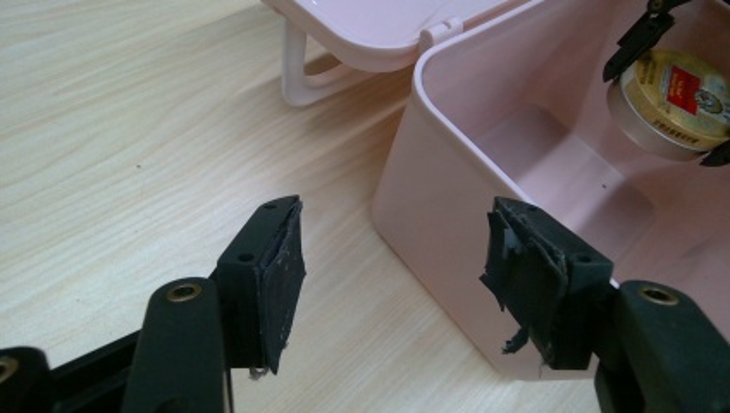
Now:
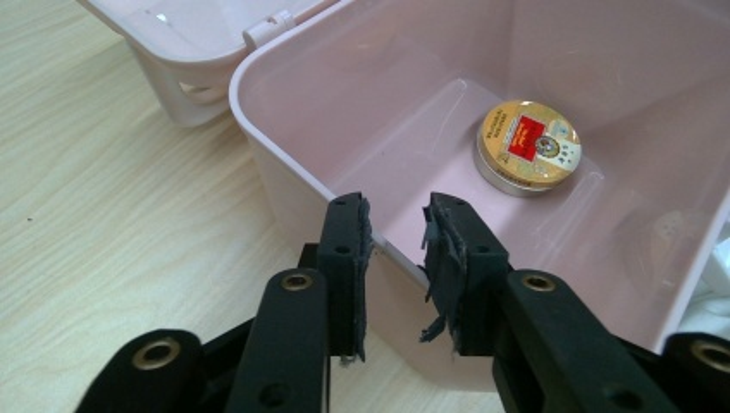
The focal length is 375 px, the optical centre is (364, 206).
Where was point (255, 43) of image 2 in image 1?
[433, 40]
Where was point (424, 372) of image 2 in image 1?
[494, 360]
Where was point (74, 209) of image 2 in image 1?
[179, 163]
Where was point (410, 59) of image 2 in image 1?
[510, 77]
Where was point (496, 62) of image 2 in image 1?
[573, 93]
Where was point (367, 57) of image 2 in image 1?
[488, 69]
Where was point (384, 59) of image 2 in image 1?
[496, 73]
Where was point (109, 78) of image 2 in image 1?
[214, 49]
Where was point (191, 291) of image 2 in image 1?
hidden
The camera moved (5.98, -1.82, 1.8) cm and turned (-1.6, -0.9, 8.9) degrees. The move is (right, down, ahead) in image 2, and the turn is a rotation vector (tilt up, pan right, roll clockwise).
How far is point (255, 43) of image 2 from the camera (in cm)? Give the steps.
Same point in image 1: (433, 40)
Lens distortion: small
With the camera's turn undone = (433, 40) rotated by (1.6, 0.9, -8.9) degrees = (412, 18)
Parallax in x = 412 − 255 = 157 px
Pixels from centre = 412 − 364 = 48 px
Depth = (focal length × move right − pixels from centre × move ahead) / parallax = (375 × 5.98 − 48 × 1.8) / 157 = (2242.5 − 86.4) / 157 = 2156.1 / 157 = 13.7 cm
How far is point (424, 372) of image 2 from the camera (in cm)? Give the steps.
Same point in image 1: (494, 360)
Lens distortion: small
With the camera's turn undone = (494, 360) rotated by (1.6, 0.9, -8.9) degrees = (521, 327)
Parallax in x = 521 − 424 = 97 px
Pixels from centre = 521 − 364 = 157 px
Depth = (focal length × move right − pixels from centre × move ahead) / parallax = (375 × 5.98 − 157 × 1.8) / 97 = (2242.5 − 282.6) / 97 = 1959.9 / 97 = 20.2 cm
